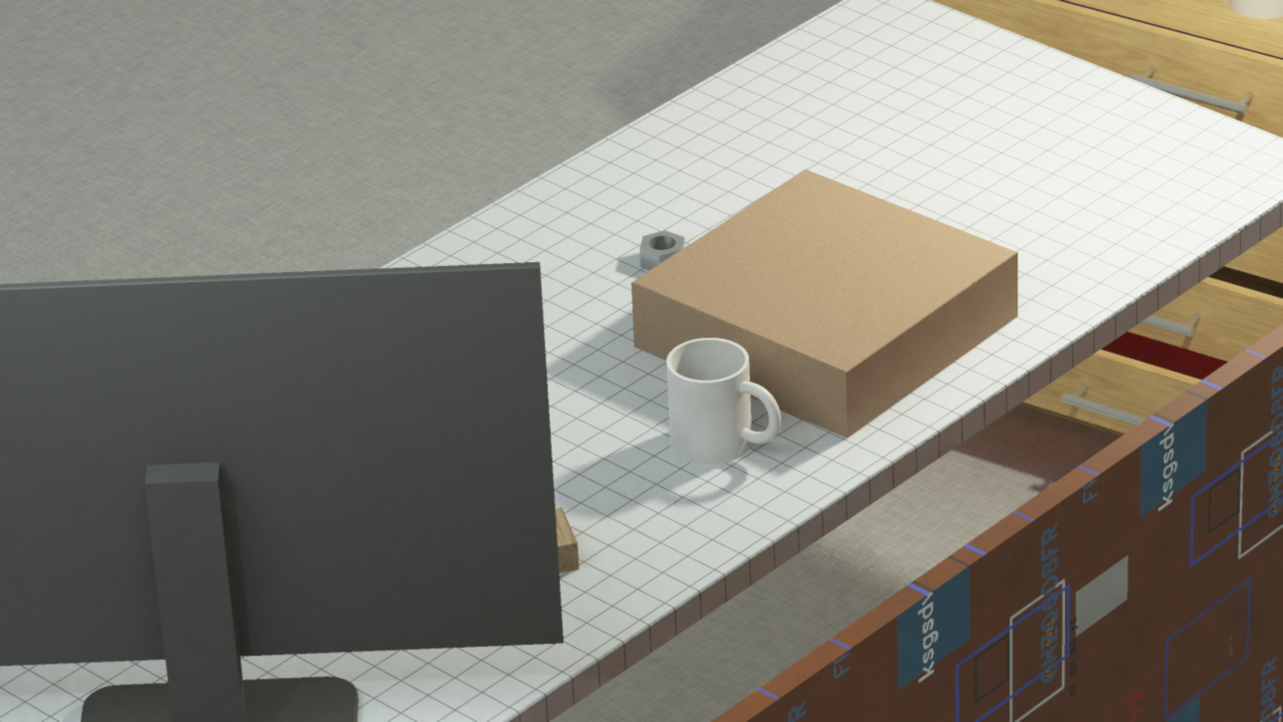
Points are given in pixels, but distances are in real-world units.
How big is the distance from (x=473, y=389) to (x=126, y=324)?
0.862ft

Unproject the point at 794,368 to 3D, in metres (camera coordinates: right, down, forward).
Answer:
(0.131, 0.007, 4.207)

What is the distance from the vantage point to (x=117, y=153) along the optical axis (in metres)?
6.170

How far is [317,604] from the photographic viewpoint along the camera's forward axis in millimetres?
3784

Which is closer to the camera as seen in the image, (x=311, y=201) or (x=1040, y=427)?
(x=1040, y=427)

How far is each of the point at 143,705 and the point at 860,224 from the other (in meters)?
0.845

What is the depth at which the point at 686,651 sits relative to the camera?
5234 millimetres

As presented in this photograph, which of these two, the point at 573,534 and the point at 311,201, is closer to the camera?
the point at 573,534

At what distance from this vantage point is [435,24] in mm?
6418

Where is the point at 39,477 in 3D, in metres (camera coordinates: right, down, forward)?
(-0.456, 0.088, 3.717)

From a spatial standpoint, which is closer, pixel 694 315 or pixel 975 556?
pixel 975 556

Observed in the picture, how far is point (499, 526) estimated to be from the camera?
3.746 m

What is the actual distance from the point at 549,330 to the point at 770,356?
0.797 ft

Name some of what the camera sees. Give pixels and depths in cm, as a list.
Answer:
- nut [659, 247]: 446.1 cm

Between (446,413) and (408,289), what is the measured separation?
0.114 metres

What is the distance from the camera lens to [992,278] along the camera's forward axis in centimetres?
429.8

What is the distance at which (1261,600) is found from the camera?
13.548ft

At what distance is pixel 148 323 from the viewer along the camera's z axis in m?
3.643
